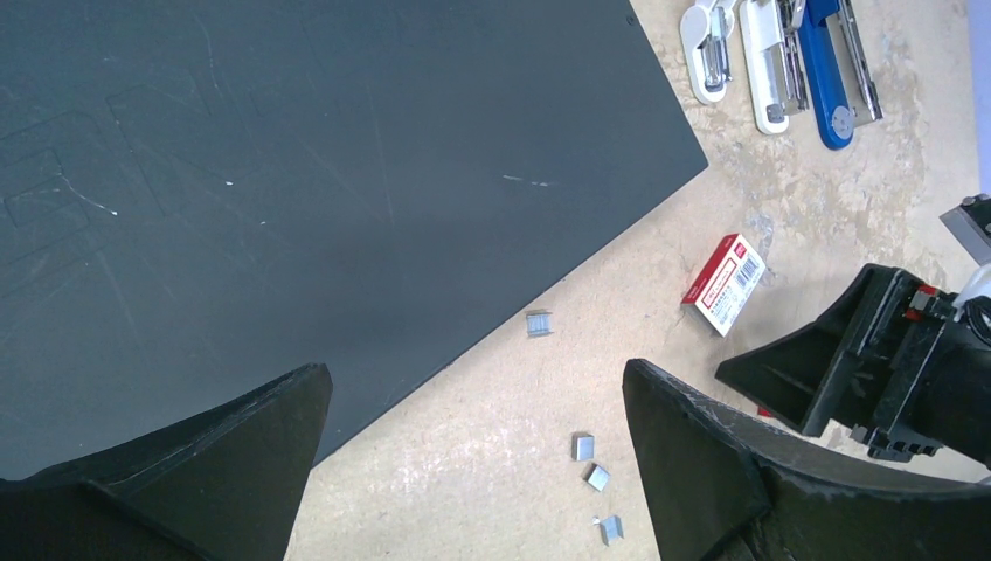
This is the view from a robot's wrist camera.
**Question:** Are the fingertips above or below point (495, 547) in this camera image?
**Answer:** above

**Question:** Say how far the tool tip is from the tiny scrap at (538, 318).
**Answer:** 6.5 in

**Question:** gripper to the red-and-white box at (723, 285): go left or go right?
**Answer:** right

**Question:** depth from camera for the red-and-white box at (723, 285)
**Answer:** 14.0 in

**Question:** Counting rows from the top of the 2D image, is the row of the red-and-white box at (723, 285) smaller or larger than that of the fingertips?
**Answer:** smaller

